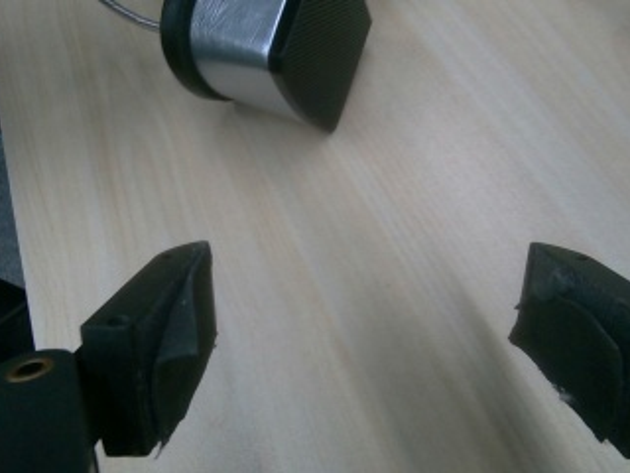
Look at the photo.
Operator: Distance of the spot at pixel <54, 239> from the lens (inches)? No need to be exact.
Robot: It's about 7 in away.
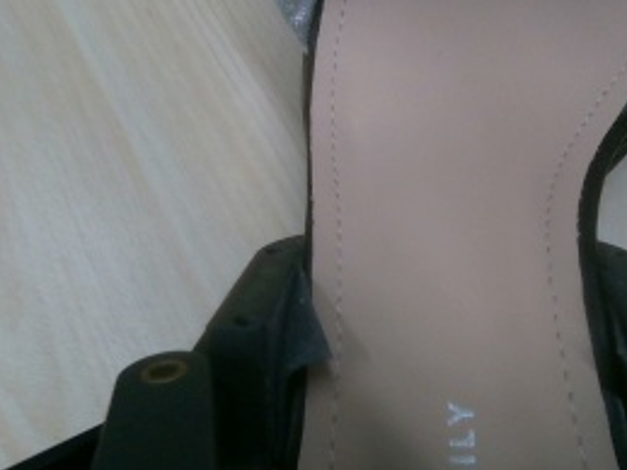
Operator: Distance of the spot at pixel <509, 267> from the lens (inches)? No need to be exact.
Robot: It's about 3 in away.
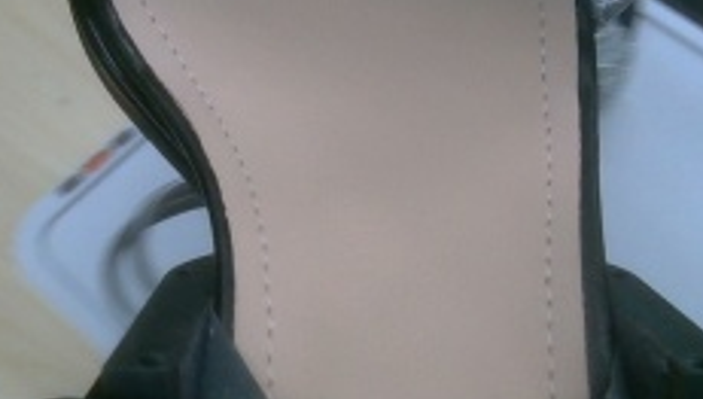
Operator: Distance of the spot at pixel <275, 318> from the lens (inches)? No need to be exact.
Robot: It's about 3 in away.
